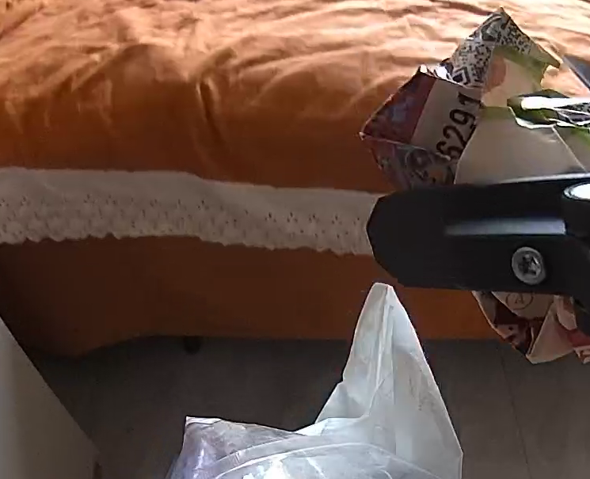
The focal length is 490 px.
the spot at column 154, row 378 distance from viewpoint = 30.3 in
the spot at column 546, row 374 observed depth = 31.4 in
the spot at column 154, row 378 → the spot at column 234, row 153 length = 18.5 in
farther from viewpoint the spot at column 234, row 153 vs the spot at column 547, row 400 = the spot at column 547, row 400
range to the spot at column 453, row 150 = 3.4 in
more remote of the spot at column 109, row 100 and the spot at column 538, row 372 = the spot at column 538, row 372
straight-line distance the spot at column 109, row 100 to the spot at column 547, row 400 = 32.3 in
